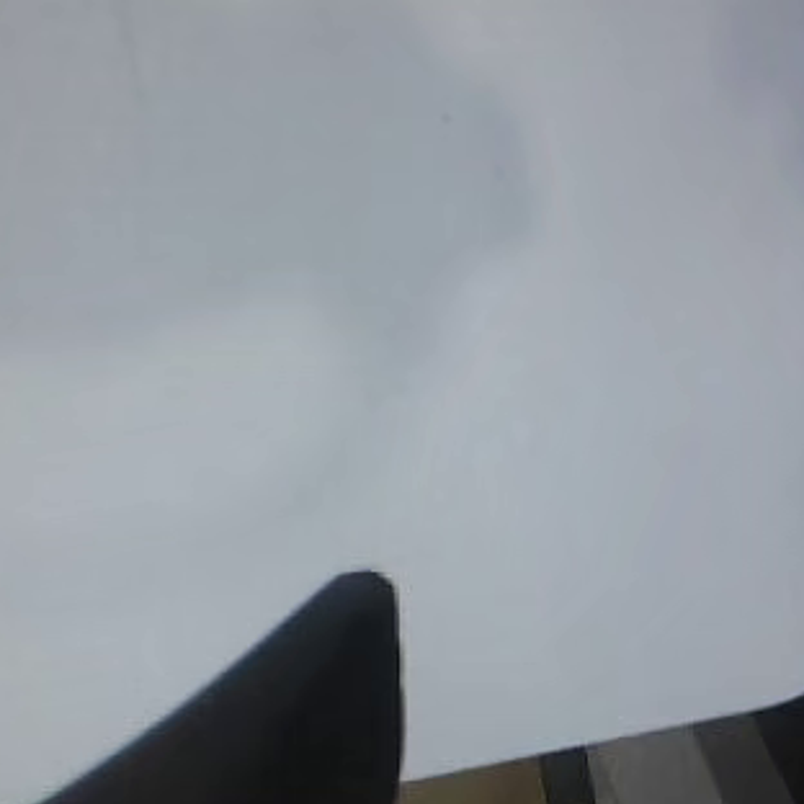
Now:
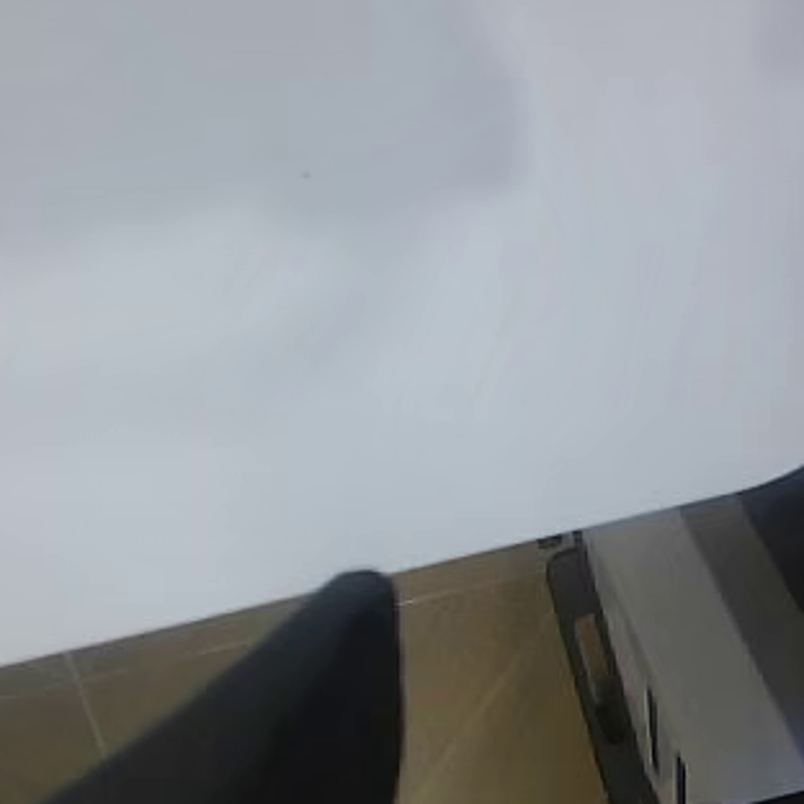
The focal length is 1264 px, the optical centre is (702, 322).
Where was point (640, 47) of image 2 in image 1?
[693, 285]
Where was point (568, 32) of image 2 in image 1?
[629, 269]
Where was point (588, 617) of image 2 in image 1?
out of view
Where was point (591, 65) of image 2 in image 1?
[648, 299]
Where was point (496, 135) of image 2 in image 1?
[557, 358]
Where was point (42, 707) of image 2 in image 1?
out of view
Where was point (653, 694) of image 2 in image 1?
out of view
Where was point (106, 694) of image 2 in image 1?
out of view
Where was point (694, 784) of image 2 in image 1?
out of view
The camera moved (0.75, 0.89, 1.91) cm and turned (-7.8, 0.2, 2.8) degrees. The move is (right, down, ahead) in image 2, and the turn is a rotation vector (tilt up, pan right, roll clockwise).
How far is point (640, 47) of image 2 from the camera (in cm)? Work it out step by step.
In image 1: (693, 285)
Lens distortion: small
Corrected for the turn = (693, 285) rotated by (7.8, -0.2, -2.8) degrees = (682, 112)
Parallax in y = 112 - 47 = 65 px
Pixels from centre = 112 - 322 = -210 px
Depth = (focal length * move down - pixels from centre * move ahead) / parallax = (1264 * 0.89 - (-210) * 1.91) / 65 = (1124.96 - (-401.1)) / 65 = 1526.06 / 65 = 23.5 cm
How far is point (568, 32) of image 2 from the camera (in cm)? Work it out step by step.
In image 1: (629, 269)
Lens distortion: small
Corrected for the turn = (629, 269) rotated by (7.8, -0.2, -2.8) degrees = (617, 98)
Parallax in y = 98 - 32 = 66 px
Pixels from centre = 98 - 322 = -224 px
Depth = (focal length * move down - pixels from centre * move ahead) / parallax = (1264 * 0.89 - (-224) * 1.91) / 66 = (1124.96 - (-427.84)) / 66 = 1552.8 / 66 = 23.5 cm
